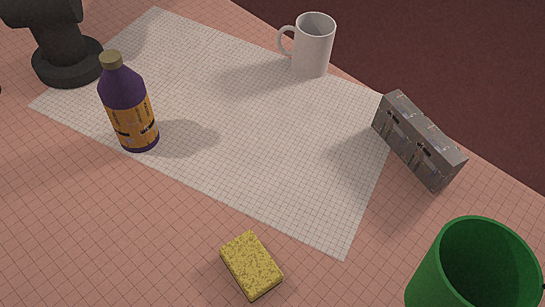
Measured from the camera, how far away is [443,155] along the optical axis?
0.615 metres

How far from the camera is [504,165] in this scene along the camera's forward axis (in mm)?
1594

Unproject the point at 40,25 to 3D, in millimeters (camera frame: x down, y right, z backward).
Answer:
(-222, -403, -685)

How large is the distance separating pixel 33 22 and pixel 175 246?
17.73 inches

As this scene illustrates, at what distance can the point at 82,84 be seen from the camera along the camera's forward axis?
0.772 meters

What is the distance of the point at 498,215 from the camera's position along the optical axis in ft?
2.148

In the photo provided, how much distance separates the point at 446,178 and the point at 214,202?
38.6cm

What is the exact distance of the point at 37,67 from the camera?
2.478 ft

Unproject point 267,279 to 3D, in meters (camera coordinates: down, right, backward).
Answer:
(0.177, -0.007, -0.545)

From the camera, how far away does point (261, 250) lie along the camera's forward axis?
0.569 metres

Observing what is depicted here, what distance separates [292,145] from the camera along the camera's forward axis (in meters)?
0.720

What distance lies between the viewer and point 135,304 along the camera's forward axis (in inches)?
21.40

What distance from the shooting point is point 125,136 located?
2.151ft

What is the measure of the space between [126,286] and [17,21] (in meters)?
0.475

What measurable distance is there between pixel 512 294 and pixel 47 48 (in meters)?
0.797

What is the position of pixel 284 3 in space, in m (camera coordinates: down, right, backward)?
(-0.850, 0.069, -2.192)

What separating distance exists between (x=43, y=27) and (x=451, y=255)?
72.8cm
